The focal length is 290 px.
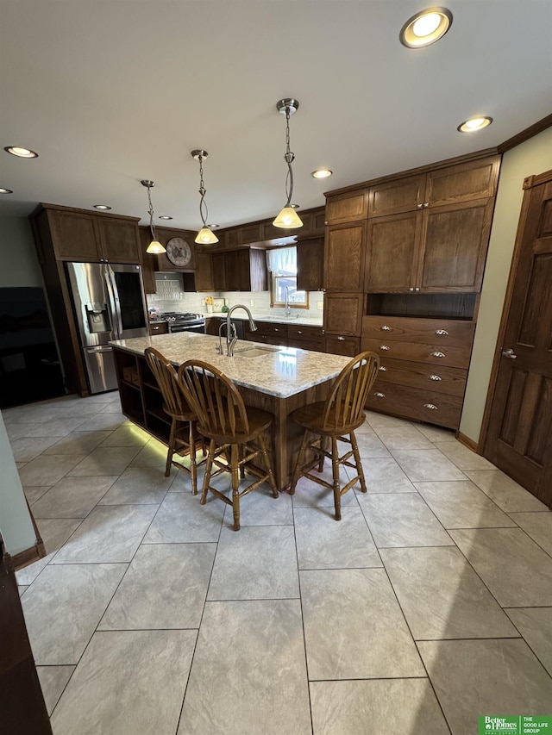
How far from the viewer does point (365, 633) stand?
1.21 m

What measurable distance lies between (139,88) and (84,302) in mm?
2937

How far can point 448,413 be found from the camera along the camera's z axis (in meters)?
2.76

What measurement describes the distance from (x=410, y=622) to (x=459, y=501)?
96 centimetres

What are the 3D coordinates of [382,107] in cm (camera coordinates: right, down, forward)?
(61, -149, 167)

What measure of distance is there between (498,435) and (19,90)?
3.69m

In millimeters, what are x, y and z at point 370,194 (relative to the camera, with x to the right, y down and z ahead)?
(927, -1702, 2861)

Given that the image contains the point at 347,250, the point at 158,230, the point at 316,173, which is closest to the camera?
the point at 316,173

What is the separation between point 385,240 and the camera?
285cm

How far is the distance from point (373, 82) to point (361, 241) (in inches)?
63.0

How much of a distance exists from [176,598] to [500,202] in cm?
330

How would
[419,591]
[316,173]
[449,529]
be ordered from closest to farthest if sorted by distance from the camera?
1. [419,591]
2. [449,529]
3. [316,173]

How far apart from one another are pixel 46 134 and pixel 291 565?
9.91 feet

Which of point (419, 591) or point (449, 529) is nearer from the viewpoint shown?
point (419, 591)

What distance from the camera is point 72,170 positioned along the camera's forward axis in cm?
246

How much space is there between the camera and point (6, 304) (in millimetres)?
3607

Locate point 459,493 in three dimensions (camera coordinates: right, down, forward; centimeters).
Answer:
(126, 87, 201)

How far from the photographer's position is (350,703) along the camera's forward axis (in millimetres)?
1009

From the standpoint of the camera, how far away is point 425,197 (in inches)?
101

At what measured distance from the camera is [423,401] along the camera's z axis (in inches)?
114

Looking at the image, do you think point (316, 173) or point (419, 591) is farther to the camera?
point (316, 173)

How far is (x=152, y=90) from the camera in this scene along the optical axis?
148 cm

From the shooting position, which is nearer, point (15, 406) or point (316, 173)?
point (316, 173)
